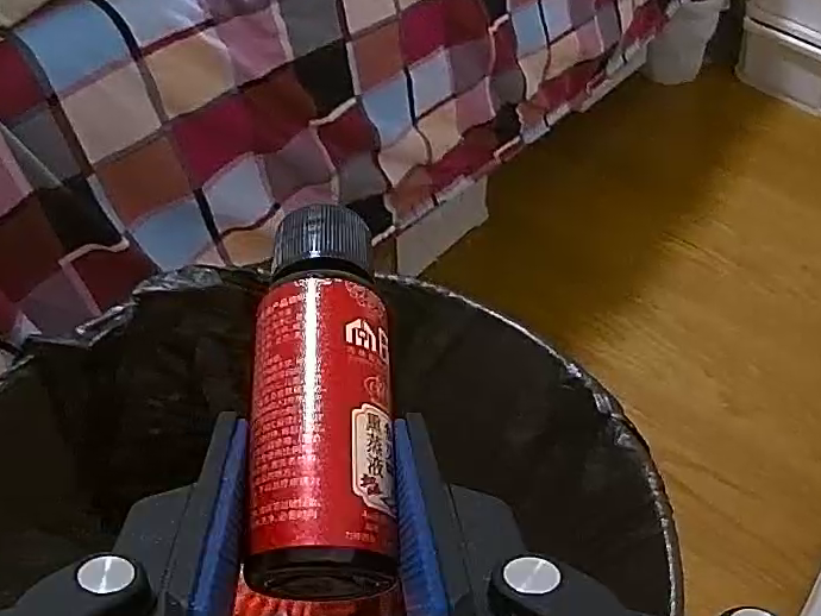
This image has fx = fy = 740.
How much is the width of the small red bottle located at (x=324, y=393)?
2.2 cm
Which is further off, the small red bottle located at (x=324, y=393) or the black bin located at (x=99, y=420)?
The black bin is the more distant one.
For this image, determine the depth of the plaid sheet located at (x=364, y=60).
About 65.9 cm.
